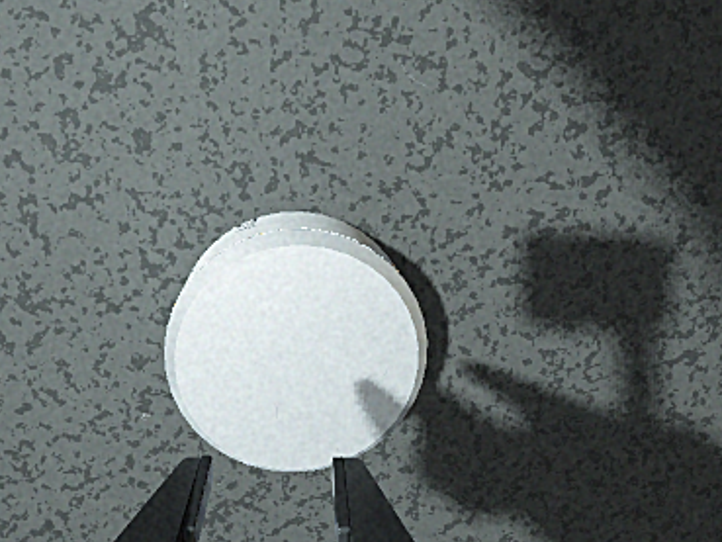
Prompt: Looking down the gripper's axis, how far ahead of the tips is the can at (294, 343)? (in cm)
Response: 7.1 cm

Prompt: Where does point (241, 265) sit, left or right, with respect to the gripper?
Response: left

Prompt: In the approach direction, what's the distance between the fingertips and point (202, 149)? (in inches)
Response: 4.2 in

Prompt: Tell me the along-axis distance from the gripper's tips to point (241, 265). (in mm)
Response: 71 mm

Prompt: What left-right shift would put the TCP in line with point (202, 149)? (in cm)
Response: left 3.1 cm

